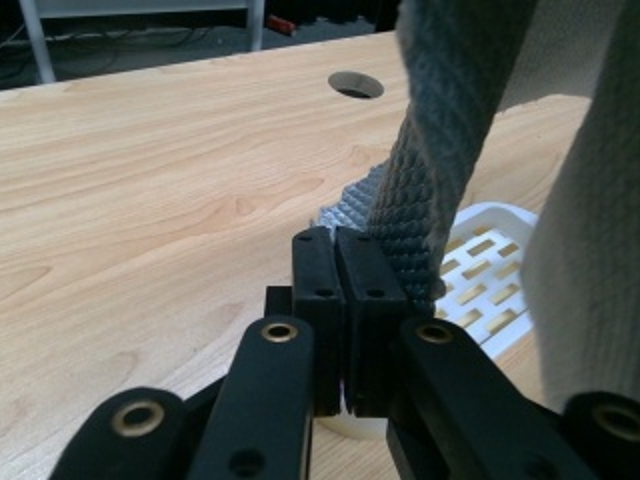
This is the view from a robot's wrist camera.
From this vantage point, how far off is the spot at (19,49)?
(A) 217.2 centimetres (B) 67.9 centimetres (C) 100.0 centimetres (D) 147.4 centimetres
(D) 147.4 centimetres

What's the length of the vector from the spot at (109,231) to the spot at (119,457)?
(A) 5.8 centimetres (B) 12.9 centimetres (C) 8.7 centimetres (D) 19.3 centimetres
(D) 19.3 centimetres

The spot at (119,457) is how far from the camera?
(A) 4.9 centimetres (B) 10.2 centimetres (C) 21.3 centimetres (D) 44.4 centimetres
(A) 4.9 centimetres

